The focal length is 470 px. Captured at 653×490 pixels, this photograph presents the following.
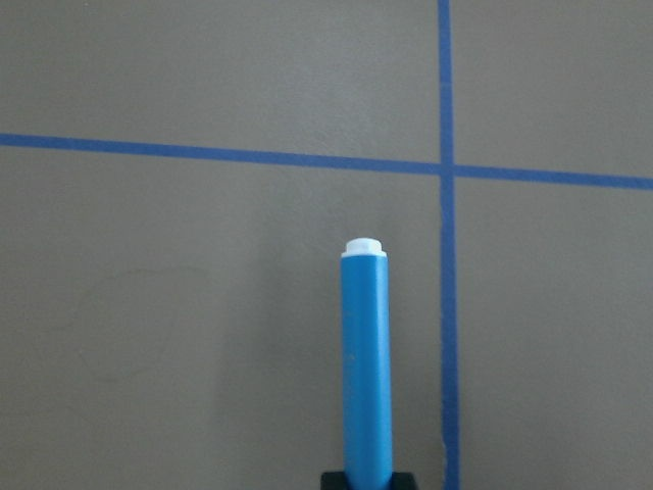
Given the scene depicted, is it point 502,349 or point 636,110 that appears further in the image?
point 636,110

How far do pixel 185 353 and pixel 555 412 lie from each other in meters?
0.223

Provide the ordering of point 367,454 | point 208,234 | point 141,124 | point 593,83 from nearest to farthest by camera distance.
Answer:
point 367,454
point 208,234
point 141,124
point 593,83

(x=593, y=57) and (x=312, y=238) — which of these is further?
(x=593, y=57)

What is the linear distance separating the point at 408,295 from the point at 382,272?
15.4 centimetres

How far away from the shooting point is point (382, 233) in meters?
0.319

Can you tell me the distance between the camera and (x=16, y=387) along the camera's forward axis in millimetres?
273

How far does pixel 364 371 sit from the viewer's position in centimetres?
14.7

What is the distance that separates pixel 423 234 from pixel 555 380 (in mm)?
120

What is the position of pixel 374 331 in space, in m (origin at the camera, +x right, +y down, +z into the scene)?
(0.015, 0.028, 0.149)

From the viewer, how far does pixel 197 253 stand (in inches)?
12.18

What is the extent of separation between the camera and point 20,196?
12.64 inches

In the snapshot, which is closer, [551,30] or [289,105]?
[289,105]

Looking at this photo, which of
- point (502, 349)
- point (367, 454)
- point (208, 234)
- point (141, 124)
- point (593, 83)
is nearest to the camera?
point (367, 454)

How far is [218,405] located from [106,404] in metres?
0.064

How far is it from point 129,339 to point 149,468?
0.074 m

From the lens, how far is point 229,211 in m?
0.322

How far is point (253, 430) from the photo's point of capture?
0.269m

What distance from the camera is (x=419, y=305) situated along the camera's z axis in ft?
0.985

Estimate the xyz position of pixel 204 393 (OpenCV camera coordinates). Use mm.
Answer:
(-71, 88, 276)

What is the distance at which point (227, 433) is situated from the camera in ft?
0.878

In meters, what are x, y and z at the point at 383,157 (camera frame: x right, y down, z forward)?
(0.041, -0.062, 0.343)

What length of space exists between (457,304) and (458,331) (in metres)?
0.017
